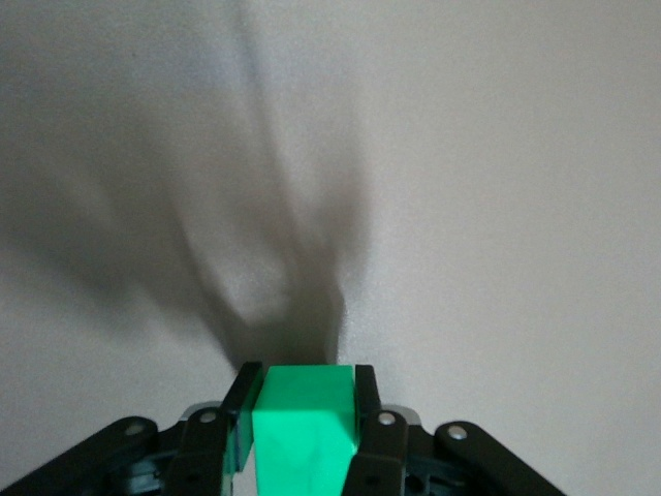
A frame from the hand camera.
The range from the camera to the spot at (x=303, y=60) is 5.2 in.
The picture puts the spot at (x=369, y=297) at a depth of 6.7 in.
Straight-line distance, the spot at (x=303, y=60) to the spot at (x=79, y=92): 2.8 in.
